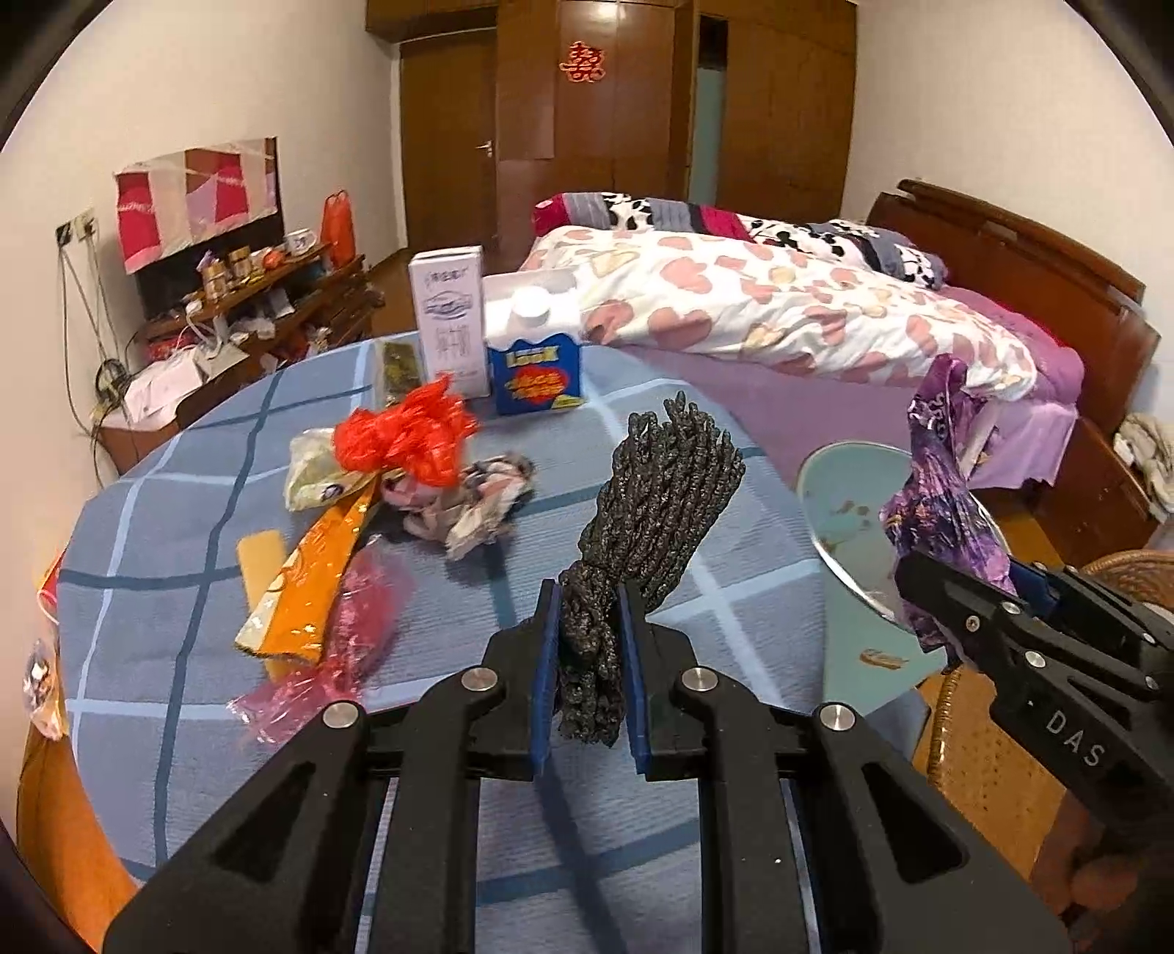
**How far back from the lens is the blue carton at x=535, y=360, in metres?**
Roughly 0.342m

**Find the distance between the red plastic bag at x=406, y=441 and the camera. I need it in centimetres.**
Roughly 24.1cm

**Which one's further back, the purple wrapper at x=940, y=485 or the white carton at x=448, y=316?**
The white carton

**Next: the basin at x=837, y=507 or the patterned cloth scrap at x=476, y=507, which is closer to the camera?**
The patterned cloth scrap

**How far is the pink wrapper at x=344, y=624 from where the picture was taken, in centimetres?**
Roughly 18.2cm

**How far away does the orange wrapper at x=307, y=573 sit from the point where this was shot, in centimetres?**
Roughly 20.2cm

